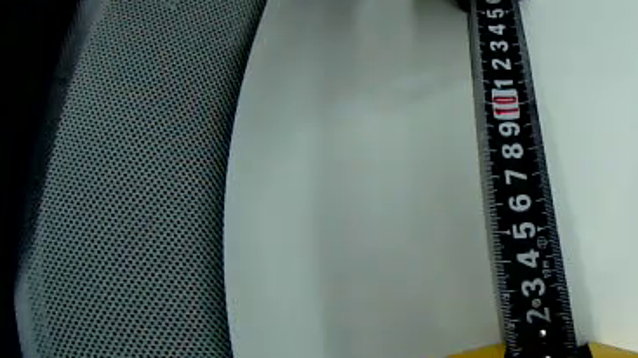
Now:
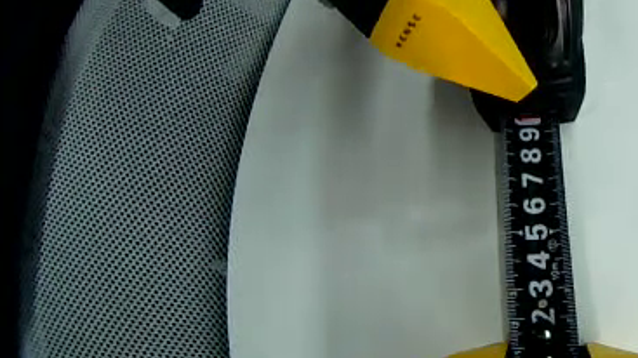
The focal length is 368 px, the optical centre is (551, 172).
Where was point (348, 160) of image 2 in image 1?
[340, 56]
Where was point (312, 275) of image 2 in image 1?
[303, 155]
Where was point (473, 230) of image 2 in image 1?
[447, 87]
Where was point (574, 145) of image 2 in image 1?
[532, 16]
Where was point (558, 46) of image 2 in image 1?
out of view
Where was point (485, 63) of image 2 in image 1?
out of view
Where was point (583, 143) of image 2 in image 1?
[539, 14]
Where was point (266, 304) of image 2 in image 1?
[260, 196]
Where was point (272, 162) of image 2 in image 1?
[271, 75]
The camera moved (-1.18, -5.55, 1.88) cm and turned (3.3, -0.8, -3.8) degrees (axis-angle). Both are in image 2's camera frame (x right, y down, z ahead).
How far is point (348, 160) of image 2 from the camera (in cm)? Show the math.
Match in image 1: (340, 56)
Lens distortion: too large to triangulate
Depth by eye ≈ 15.8 cm
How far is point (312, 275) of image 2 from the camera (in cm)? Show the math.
Match in image 1: (303, 155)
Lens distortion: too large to triangulate
Depth by eye ≈ 14.1 cm
